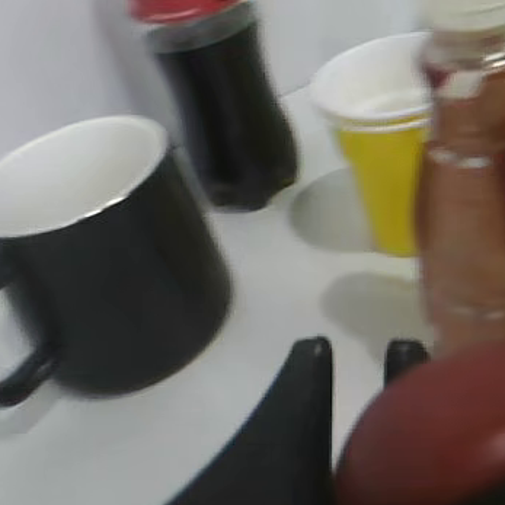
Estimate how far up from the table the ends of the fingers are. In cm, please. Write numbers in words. Twelve centimetres.
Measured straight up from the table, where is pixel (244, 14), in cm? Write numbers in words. Ten centimetres.
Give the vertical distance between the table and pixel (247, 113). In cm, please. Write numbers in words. Six centimetres.
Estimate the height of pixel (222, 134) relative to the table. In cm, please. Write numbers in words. Five centimetres.
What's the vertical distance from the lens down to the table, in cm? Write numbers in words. Twenty-two centimetres.
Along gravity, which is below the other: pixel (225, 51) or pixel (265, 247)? Pixel (265, 247).
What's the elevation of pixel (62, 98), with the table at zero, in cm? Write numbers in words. Six centimetres.
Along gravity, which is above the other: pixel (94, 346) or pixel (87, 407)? Pixel (94, 346).
